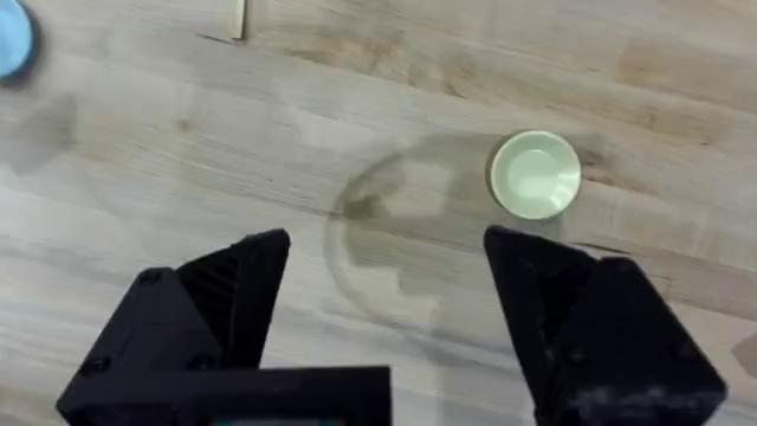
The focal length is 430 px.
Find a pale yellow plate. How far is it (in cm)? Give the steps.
Pixel: (535, 165)
Endpoints: (489, 175), (580, 175)
Apparent size = 580 - 489 = 91 px
Actual size: about 8.1 cm
Distance from the camera = focal length * actual size / apparent size = 430 * 8.1 / 91 = 38.3 cm
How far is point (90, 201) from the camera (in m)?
0.41
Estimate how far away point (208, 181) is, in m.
0.41
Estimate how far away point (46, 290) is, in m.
0.42
